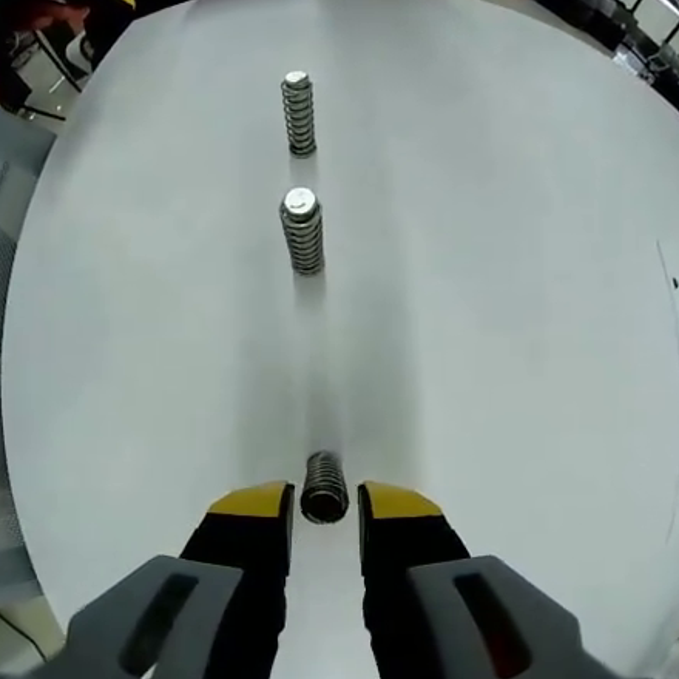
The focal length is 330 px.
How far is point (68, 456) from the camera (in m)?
0.151
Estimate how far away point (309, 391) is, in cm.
15.6
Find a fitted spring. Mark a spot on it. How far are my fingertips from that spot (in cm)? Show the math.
Where the fingertips would meet: pixel (329, 494), depth ≈ 12.5 cm
Fitted spring: pixel (301, 222), depth ≈ 11.3 cm
Ahead = object depth − fingertip depth = 11.3 − 12.5 = -1.2 cm
Right of the fingertips ≈ -1.1 cm
Down from the fingertips ≈ -10.6 cm
Total distance = √(ahead² + right² + down²) = √((-1.2)² + (-1.1)² + (-10.6)²) = 10.7 cm
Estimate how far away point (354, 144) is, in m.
0.178
